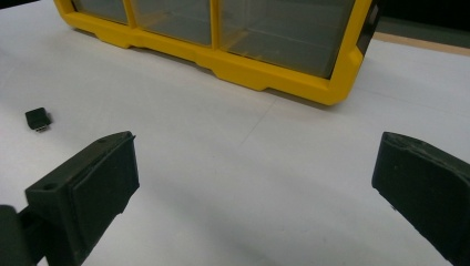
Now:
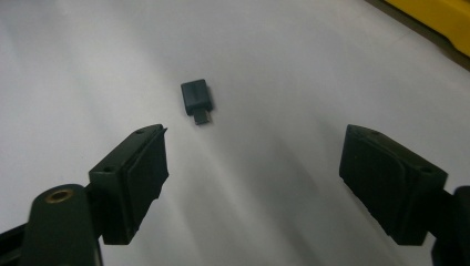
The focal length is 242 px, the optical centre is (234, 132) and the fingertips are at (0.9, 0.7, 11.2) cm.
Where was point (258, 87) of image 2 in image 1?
[86, 106]
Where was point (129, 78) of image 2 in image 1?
out of view
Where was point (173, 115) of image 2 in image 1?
[19, 132]
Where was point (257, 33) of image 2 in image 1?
[88, 81]
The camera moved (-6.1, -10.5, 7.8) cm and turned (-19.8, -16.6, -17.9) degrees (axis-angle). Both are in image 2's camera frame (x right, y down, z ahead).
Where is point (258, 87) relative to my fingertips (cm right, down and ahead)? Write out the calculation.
Match in image 1: (86, 106)
Lens distortion: small
Corrected for the turn = (86, 106) rotated by (19.8, 16.6, 17.9) degrees = (185, -12)
Disparity in y = -12 − 87 = -99 px
Pixels from centre = -12 − 132 = -144 px
Depth = (focal length × move down − pixels from centre × move ahead) ÷ disparity = (242 × (-10.5) − (-144) × 7.8) ÷ (-99) = (-2541 − (-1123.2)) ÷ (-99) = -1417.8 ÷ (-99) = 14.3 cm
Right of the camera = (x − centre x) × depth ÷ focal length = (258 − 234) × 14.3 ÷ 242 = 1.4 cm
Down from the camera = (y − centre y) × depth ÷ focal length = (87 − 132) × 14.3 ÷ 242 = -2.7 cm
Offset = (right, down, depth) − fingertips = (1.4, -2.7, 14.3) − (0.9, 0.7, 11.2) = (0.5, -3.4, 3.1) cm
Between the fingers? no
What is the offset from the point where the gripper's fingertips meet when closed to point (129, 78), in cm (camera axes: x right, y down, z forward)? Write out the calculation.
Match in image 1: out of view, so can't triangulate
Depth by eye ≈ 14.8 cm
Right of the camera = (x − centre x) × depth ÷ focal length = (129 − 234) × 14.8 ÷ 242 = -6.4 cm
Down from the camera = (y − centre y) × depth ÷ focal length = (78 − 132) × 14.8 ÷ 242 = -3.3 cm
Offset = (right, down, depth) − fingertips = (-6.4, -3.3, 14.8) − (0.9, 0.7, 11.2) = (-7.3, -4.0, 3.6) cm
Between the fingers? no
